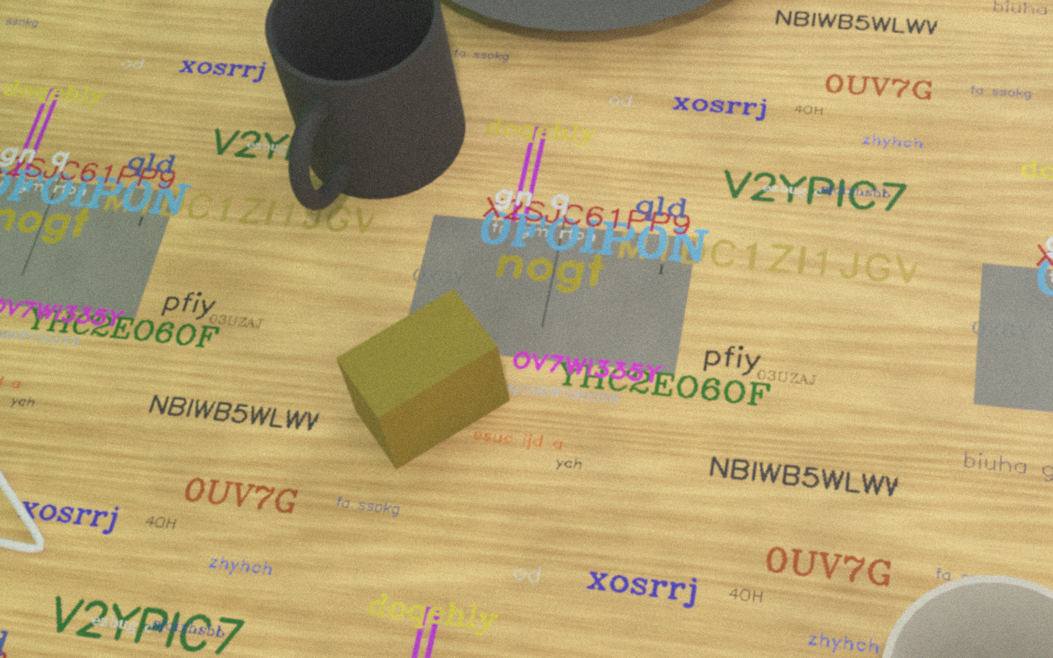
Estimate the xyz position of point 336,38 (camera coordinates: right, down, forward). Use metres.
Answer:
(-0.097, -0.149, 0.926)

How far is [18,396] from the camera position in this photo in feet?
2.871

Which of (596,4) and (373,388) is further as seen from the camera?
(596,4)

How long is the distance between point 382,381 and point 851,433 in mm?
212

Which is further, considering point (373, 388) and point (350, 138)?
point (350, 138)

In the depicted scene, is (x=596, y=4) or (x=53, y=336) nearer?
(x=53, y=336)

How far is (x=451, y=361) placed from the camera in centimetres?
80.2

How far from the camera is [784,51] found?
93.9 centimetres

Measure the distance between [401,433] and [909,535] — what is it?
0.748 feet

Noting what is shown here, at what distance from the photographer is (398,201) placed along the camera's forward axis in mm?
914

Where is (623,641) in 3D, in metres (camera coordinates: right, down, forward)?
(0.042, 0.134, 0.775)

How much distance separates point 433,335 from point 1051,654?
0.968ft

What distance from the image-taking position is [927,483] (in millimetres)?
800

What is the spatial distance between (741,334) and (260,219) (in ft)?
0.826

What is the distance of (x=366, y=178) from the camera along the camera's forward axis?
901 millimetres

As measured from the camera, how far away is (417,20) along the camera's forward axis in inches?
35.86

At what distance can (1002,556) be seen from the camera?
777mm
